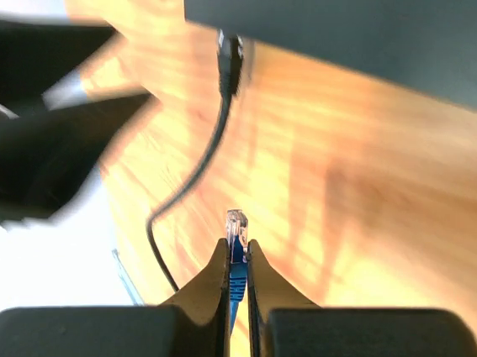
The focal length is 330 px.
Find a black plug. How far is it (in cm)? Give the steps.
Position in the image: (230, 44)
Edges: (218, 63), (241, 63)
Size in the image = 241 - 218 = 23 px
True size: about 1.2 cm
Depth = focal length * true size / size in the image = 330 * 1.2 / 23 = 17.2 cm
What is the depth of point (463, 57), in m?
0.068
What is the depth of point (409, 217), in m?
0.122
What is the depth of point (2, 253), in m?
0.689
